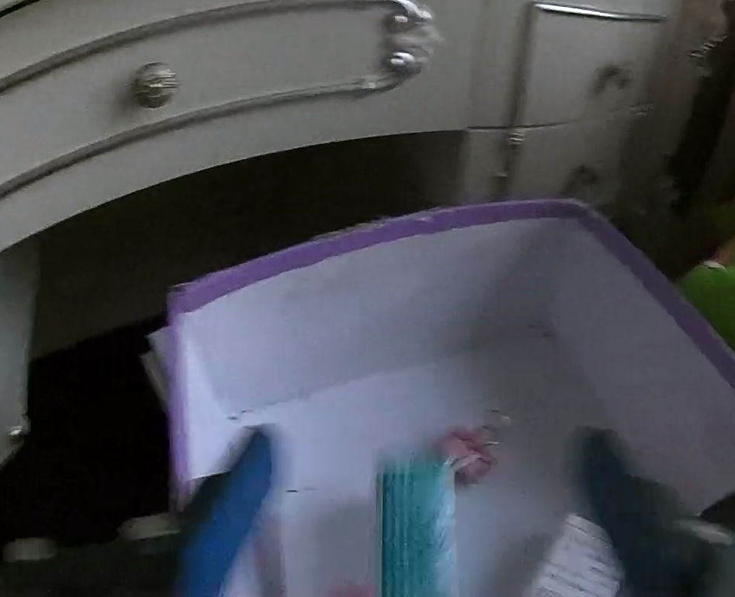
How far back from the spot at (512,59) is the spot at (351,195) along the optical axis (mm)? Approx. 93 millimetres.
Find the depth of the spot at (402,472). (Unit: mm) Approx. 198 millimetres.
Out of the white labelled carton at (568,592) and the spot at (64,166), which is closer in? The white labelled carton at (568,592).
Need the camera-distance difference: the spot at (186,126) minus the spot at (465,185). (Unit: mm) Approx. -113 millimetres.
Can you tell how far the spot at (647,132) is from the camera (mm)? Approx. 449 millimetres.
